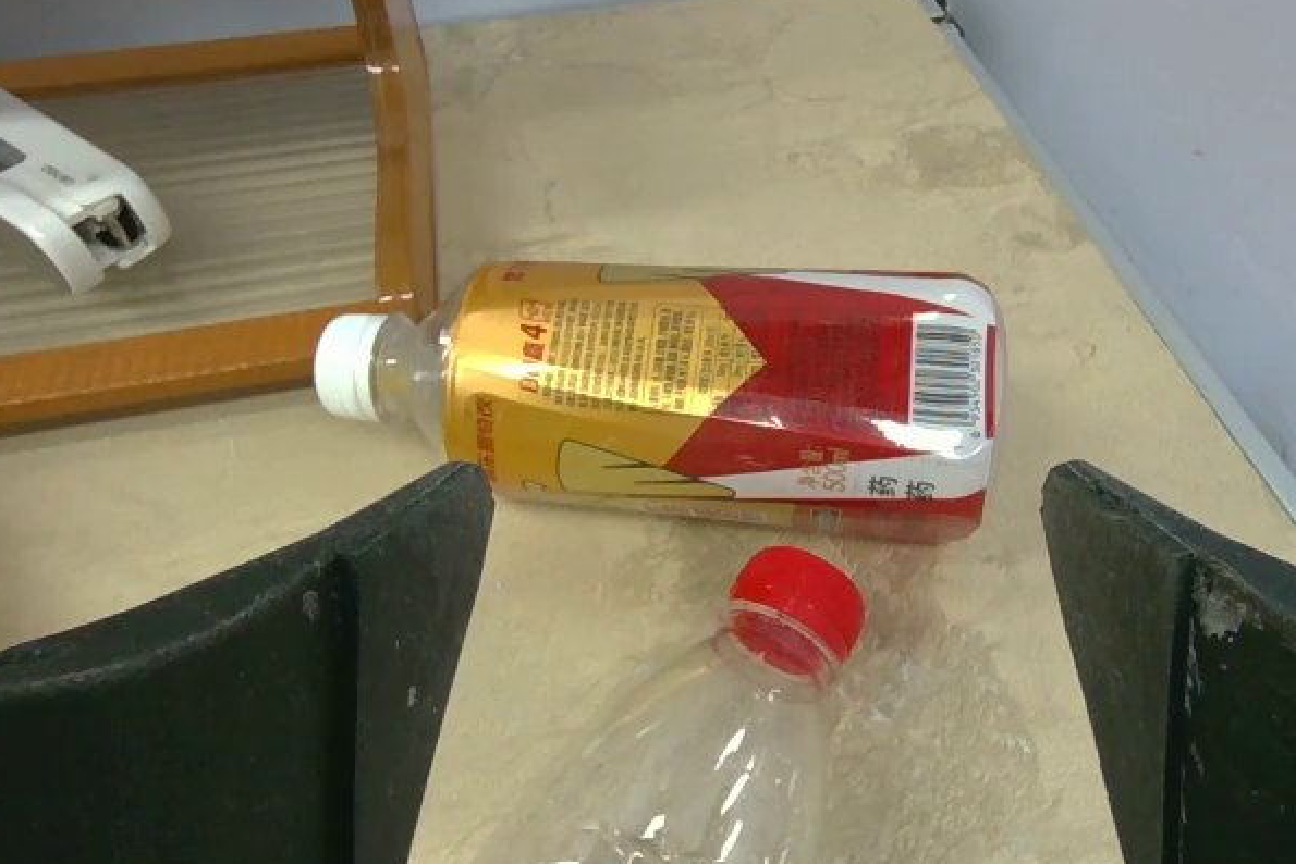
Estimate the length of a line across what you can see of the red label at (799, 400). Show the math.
Actual size ≈ 4.6 cm
Endpoints: (790, 467), (815, 285)
Apparent size = √((815 - 790)² + (467 - 285)²) = 184 px
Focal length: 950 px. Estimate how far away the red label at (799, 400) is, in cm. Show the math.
Depth = focal length × actual size / apparent size = 950 × 4.6 / 184 = 23.8 cm
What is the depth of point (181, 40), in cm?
42.9
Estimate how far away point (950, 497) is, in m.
0.23
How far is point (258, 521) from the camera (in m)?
0.27
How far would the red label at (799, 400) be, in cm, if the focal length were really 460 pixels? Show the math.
Depth = focal length × actual size / apparent size = 460 × 4.6 / 184 = 11.5 cm
